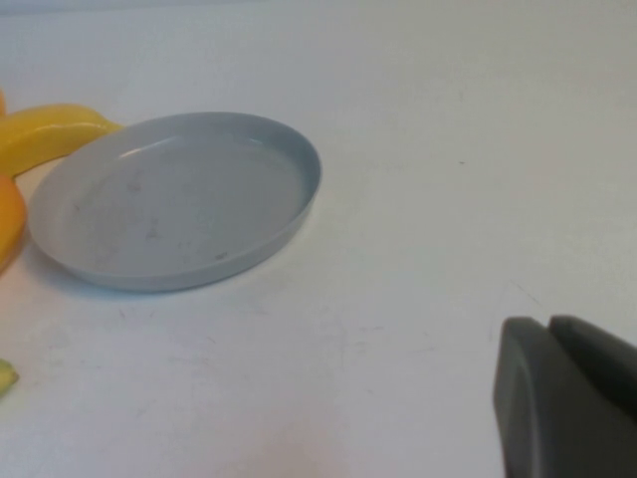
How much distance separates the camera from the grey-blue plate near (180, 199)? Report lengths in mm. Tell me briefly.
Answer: I'd estimate 422 mm.
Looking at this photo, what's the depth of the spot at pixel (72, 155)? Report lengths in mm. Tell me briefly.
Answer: It's 442 mm away.
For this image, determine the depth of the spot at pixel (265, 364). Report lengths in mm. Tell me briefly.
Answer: The camera is 305 mm from the spot at pixel (265, 364).
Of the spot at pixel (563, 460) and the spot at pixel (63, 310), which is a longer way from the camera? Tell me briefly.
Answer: Farther: the spot at pixel (63, 310)
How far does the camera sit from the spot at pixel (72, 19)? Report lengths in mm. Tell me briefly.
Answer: It's roughly 758 mm from the lens.
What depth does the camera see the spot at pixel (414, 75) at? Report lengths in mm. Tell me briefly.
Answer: 570 mm.
